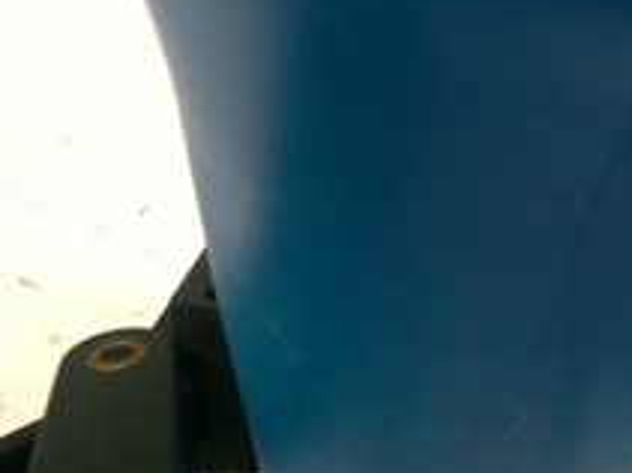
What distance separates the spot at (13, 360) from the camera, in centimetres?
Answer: Approximately 18.5cm
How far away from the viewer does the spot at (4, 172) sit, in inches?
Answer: Approximately 9.2in
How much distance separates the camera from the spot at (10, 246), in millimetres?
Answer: Approximately 212mm
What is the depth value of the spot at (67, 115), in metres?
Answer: Approximately 0.251m
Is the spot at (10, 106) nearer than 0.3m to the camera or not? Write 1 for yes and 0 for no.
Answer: 1
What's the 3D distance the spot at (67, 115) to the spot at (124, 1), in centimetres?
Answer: Approximately 8.0cm
